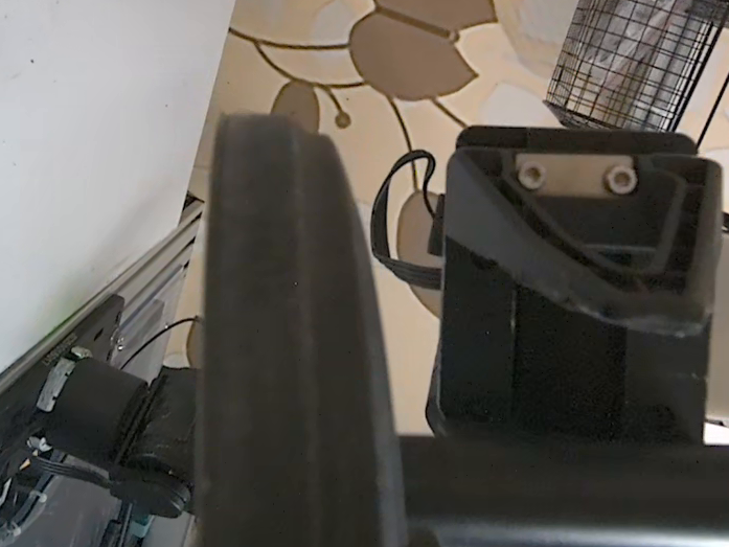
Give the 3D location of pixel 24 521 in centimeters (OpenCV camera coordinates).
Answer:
(-26.2, 17.4, 55.0)

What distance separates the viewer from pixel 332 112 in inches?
29.09

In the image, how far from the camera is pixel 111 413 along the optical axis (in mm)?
498

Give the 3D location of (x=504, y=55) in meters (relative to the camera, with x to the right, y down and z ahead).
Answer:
(0.141, -0.209, 0.700)

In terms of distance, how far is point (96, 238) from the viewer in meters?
0.504

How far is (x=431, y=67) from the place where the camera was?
0.711 m

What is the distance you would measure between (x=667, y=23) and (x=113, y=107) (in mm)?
419

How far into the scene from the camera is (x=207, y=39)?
0.587 meters

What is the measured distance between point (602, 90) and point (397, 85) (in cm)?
22.4

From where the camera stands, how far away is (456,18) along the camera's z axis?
691 mm

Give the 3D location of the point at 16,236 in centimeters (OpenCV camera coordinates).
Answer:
(-19.7, -2.0, 38.4)

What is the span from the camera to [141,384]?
0.519 m

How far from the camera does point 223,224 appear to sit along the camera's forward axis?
0.283 ft

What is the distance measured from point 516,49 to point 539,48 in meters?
0.022

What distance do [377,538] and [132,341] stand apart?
64.7cm

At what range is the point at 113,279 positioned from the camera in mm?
578
